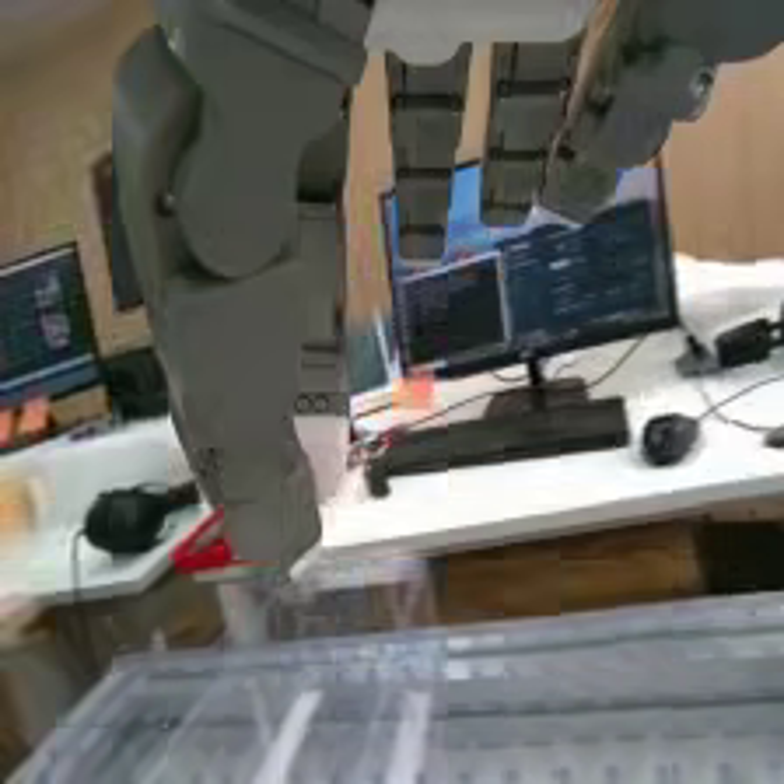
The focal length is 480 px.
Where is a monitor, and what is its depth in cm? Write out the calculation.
Pixel: (544, 288)
Opposite edges: (389, 279), (670, 247)
Size in the image = √((670 - 389)² + (279 - 247)²) = 283 px
Physical size ≈ 54.6 cm
Distance = focal length × physical size / size in the image = 480 × 54.6 / 283 = 92.6 cm
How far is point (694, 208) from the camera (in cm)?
212.7
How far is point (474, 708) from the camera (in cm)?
29.8
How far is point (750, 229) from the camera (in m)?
2.101
